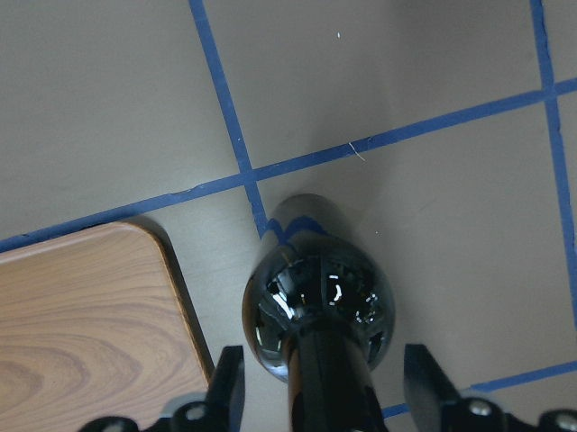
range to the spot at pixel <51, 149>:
328 mm
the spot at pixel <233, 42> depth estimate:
311 mm
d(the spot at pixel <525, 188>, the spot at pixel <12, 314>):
443 mm
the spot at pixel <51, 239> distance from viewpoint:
344 mm
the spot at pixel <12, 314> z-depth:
358 mm
